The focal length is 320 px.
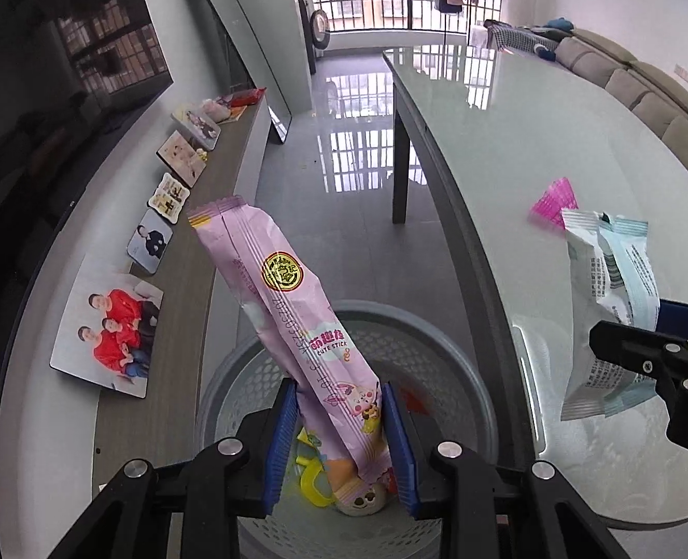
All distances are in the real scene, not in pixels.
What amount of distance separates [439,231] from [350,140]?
2.801 feet

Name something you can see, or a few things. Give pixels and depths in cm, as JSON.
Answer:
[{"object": "grey perforated bin", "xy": [256, 370], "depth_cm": 29.9}, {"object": "pink snack wrapper", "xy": [287, 324], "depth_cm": 11.0}]

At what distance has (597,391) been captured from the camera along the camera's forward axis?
4.24 inches

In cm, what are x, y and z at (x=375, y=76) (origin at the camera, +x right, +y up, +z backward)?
(28.0, 182.4, -241.6)

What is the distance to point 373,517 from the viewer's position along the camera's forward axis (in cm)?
35.0

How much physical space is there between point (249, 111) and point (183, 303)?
3.461 feet

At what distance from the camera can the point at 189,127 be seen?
1.027m

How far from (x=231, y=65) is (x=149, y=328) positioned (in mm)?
1531

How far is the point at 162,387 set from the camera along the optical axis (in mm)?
590

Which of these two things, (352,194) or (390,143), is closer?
(352,194)

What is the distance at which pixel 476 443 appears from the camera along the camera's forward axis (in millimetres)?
230

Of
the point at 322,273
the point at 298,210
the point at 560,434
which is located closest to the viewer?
the point at 560,434

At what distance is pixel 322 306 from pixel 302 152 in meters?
1.777

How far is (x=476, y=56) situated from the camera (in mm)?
733

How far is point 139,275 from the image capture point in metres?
0.774

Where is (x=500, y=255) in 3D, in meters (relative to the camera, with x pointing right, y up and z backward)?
(0.157, 0.027, -0.294)

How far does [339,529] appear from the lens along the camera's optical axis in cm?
30.2

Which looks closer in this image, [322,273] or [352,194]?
[322,273]
